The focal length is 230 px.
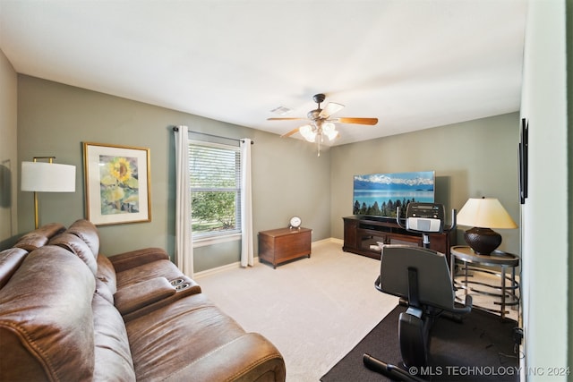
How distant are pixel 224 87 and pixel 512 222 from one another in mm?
3329

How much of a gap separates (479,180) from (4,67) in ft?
19.1

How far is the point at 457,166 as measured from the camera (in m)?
3.86

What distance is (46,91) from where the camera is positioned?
7.82 ft

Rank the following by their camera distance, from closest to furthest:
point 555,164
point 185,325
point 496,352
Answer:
point 555,164 < point 185,325 < point 496,352

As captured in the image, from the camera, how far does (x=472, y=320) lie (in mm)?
2303

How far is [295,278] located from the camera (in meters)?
3.41

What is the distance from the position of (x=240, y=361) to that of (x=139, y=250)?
2.28 metres

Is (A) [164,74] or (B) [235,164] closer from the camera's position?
(A) [164,74]

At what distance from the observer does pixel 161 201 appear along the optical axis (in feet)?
10.4

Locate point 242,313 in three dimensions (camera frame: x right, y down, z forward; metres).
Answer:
(-0.49, 1.35, 2.48)

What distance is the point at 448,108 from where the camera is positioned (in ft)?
10.4

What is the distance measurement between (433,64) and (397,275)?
1.91 metres

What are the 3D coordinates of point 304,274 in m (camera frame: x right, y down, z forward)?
(0.29, 1.33, 3.58)

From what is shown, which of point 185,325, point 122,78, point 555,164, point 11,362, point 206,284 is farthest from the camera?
point 206,284

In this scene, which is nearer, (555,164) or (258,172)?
(555,164)

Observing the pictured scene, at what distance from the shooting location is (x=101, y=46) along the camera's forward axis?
6.01 ft

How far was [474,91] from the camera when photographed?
2.64m

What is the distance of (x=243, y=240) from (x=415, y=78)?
3.29 metres

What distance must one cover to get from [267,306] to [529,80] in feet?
9.38

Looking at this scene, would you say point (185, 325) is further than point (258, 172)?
No

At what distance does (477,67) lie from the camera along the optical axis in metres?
2.11

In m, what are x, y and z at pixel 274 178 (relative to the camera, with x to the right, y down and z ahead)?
(-0.24, -0.25, 4.53)
